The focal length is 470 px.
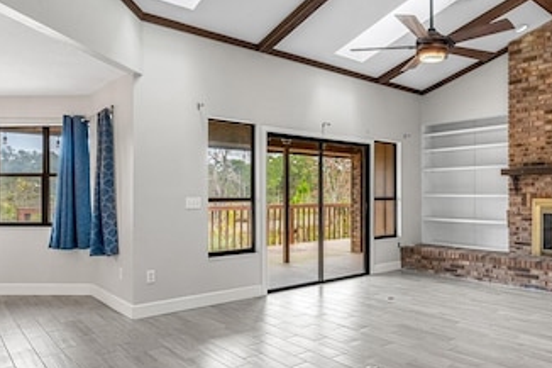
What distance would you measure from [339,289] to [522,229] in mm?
2811

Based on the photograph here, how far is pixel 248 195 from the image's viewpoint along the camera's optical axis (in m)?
6.12

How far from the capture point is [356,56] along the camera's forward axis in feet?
21.8

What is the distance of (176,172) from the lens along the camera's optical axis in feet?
18.3

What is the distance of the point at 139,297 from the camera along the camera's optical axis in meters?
5.28

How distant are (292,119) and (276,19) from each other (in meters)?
1.39

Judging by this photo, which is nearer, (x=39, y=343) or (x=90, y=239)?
(x=39, y=343)

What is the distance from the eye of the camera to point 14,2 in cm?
347

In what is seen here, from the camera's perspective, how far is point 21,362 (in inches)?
161

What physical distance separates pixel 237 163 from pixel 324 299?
6.55 feet

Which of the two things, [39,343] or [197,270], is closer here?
[39,343]

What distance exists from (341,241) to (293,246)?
0.83 meters

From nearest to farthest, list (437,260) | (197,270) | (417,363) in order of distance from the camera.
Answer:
(417,363) < (197,270) < (437,260)

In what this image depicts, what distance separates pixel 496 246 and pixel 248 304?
13.6 feet

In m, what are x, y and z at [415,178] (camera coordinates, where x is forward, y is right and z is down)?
(7.99, 2.47, -0.09)

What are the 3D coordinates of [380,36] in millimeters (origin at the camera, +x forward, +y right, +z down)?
(6172, 1405, -1949)

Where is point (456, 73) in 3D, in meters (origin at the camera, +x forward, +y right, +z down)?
(7.52, 3.01, -1.83)

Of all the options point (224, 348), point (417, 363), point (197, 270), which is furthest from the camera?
point (197, 270)

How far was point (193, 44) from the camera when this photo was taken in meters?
5.71

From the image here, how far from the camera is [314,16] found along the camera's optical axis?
5522mm

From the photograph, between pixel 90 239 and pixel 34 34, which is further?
pixel 90 239

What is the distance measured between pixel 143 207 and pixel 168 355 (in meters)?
1.81

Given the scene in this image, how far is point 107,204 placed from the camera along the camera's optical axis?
227 inches
